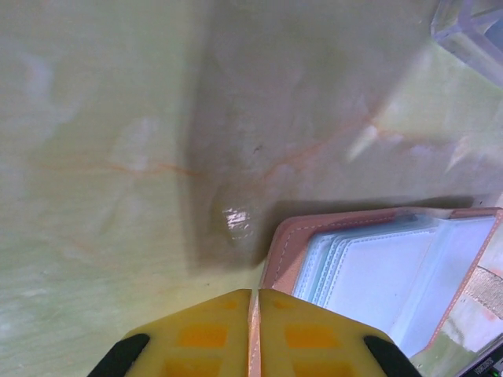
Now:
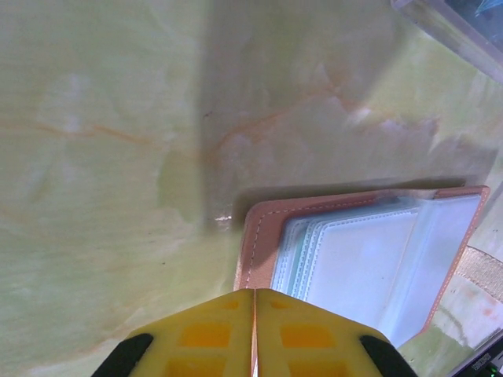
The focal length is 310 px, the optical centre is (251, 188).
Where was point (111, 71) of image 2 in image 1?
[177, 113]
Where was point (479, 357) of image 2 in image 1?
[482, 361]
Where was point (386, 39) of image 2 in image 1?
[422, 70]
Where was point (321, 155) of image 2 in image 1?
[355, 180]
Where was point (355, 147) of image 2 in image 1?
[386, 171]
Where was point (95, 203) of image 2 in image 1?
[154, 232]
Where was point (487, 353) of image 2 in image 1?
[489, 357]
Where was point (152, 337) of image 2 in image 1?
on the gripper
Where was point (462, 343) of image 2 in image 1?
[468, 348]
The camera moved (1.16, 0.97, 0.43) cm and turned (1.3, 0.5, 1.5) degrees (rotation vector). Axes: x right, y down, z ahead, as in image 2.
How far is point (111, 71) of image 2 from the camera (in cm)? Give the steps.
In image 1: (177, 113)
Lens distortion: small
Without the rotation = (177, 113) rotated by (-1.3, -0.5, -1.5) degrees = (173, 122)
Parallax in x = 173 − 111 = 62 px
Pixels from centre = 173 − 251 = -78 px
Depth = (focal length × move right − pixels from centre × move ahead) ÷ parallax = (310 × 1.16 − (-78) × 0.43) ÷ 62 = (359.6 − (-33.54)) ÷ 62 = 393.14 ÷ 62 = 6.3 cm
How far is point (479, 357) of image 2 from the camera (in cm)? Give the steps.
In image 1: (482, 361)
Lens distortion: small
Without the rotation = (482, 361) rotated by (-1.3, -0.5, -1.5) degrees = (485, 363)
Parallax in x = 485 − 479 = 6 px, too small to triangulate
Estimated depth ≈ 37.9 cm
